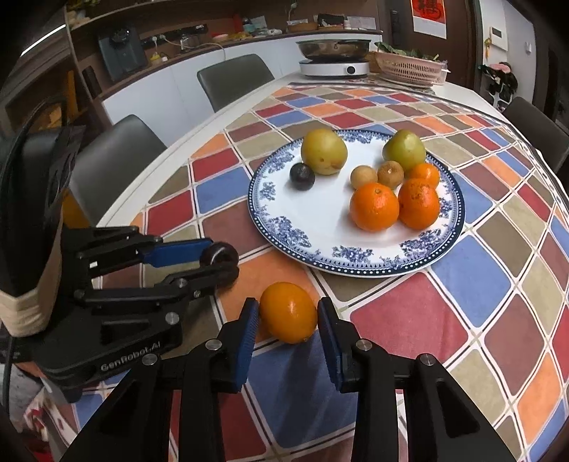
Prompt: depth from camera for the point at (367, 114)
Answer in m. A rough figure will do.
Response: ~0.33 m

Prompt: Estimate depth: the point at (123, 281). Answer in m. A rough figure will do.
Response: ~0.19 m

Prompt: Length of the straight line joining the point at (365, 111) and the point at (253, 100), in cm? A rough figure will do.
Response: ~31 cm

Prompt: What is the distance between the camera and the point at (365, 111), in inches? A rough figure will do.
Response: ~13 in

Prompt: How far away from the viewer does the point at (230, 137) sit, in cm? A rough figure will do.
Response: ~34 cm

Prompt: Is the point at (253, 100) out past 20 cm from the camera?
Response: Yes

